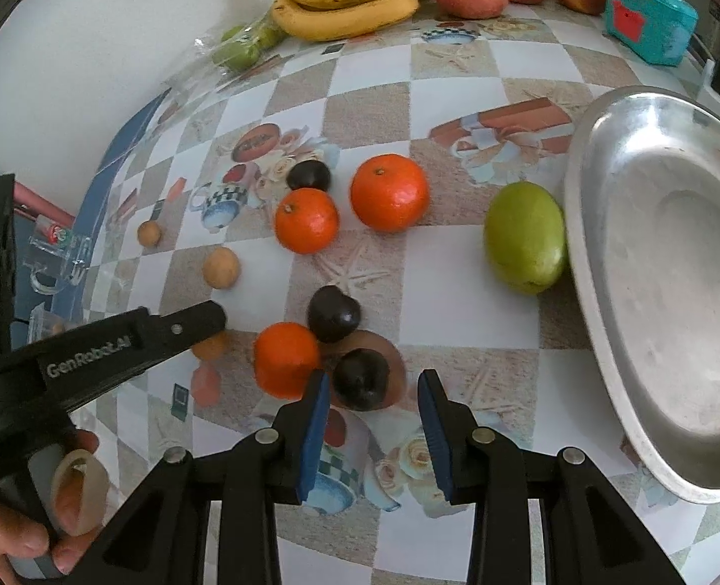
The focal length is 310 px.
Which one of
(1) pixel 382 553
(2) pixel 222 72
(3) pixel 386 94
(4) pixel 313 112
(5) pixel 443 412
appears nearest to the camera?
(5) pixel 443 412

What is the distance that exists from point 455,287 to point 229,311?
0.458 ft

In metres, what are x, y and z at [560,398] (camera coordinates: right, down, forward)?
(0.089, 0.047, 0.111)

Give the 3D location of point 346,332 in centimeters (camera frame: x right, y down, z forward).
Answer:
(-0.7, 1.9, 14.5)

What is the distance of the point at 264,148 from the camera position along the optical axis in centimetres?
22.2

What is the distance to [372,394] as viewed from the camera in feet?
0.406

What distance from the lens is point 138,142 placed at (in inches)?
14.65

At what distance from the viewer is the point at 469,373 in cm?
12.9

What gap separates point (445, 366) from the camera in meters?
0.134

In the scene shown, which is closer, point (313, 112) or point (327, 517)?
point (327, 517)

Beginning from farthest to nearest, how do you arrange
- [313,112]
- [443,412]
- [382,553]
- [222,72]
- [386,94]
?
[222,72] > [313,112] > [386,94] > [382,553] > [443,412]

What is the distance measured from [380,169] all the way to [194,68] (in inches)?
14.32

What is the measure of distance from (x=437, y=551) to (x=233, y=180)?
28.6cm

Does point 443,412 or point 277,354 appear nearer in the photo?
point 443,412

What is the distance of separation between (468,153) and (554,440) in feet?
0.517

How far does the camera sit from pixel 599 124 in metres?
0.103

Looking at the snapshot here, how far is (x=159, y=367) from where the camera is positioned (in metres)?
0.202

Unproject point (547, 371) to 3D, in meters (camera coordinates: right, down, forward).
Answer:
(0.084, 0.035, 0.116)

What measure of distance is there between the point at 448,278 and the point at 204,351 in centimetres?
14.0

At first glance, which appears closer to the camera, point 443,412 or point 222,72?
point 443,412

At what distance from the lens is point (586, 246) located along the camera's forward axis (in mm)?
95

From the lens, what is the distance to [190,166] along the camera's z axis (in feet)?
0.860

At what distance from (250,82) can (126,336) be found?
1.045 ft
